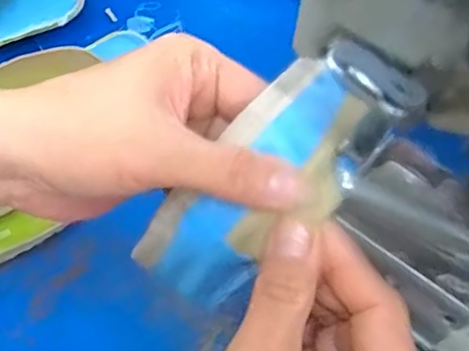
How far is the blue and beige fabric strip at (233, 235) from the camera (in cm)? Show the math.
Edges: (164, 283), (354, 94)
Physical span ≈ 11.6 cm
Span in the image = √((354 - 164)² + (283 - 94)²) = 268 px
Focal length ≈ 590 px
Distance from the camera = focal length · physical span / span in the image = 590 · 11.6 / 268 = 25.5 cm
